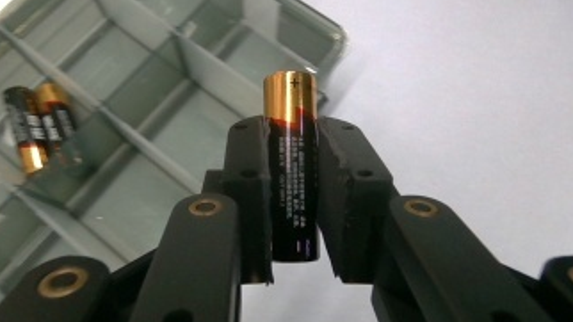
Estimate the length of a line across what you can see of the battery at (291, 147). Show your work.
Real span ≈ 5.1 cm
Edge pixels: (289, 71), (294, 260)
Span in pixels = √((294 - 289)² + (260 - 71)²) = 189 px
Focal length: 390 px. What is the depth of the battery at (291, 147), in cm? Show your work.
Depth = focal length · real span / span in pixels = 390 · 5.1 / 189 = 10.5 cm
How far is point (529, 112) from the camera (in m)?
0.212
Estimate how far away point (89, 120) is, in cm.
16.2
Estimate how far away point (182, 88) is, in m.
0.210
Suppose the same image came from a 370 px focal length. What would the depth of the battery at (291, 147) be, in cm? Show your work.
Depth = focal length · real span / span in pixels = 370 · 5.1 / 189 = 10.0 cm
